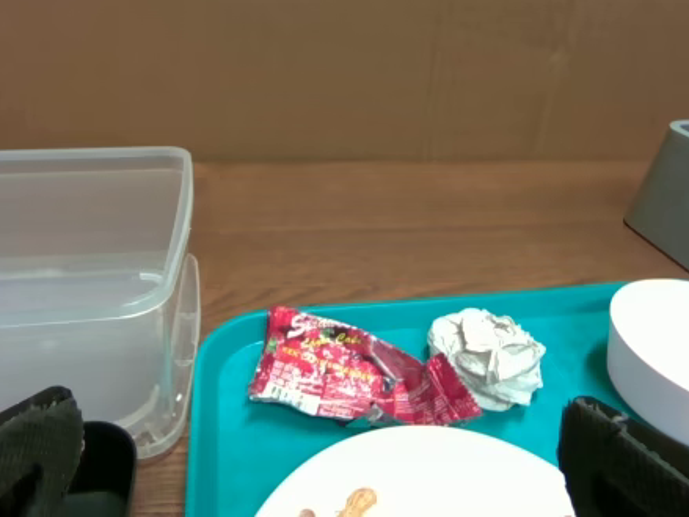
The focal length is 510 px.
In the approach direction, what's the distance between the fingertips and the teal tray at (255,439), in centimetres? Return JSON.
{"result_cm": 13}
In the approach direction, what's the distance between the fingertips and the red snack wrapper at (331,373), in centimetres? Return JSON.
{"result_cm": 17}
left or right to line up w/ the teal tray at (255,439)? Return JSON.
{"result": "left"}
